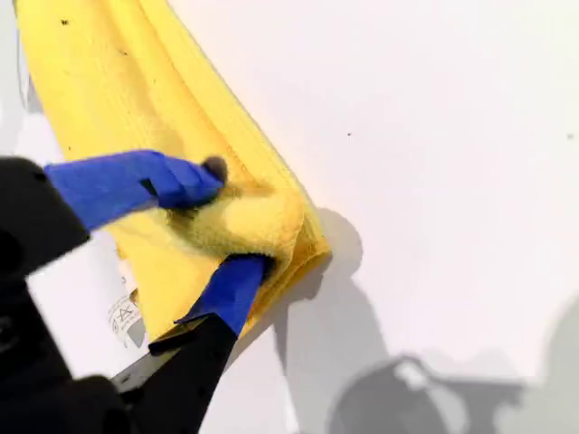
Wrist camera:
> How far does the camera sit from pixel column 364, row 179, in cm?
14.5
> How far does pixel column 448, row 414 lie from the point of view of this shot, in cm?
12.9
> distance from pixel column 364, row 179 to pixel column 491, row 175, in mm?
42
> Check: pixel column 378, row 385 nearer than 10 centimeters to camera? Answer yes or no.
no
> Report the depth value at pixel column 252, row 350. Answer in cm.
18.5
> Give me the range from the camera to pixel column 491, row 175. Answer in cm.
11.8
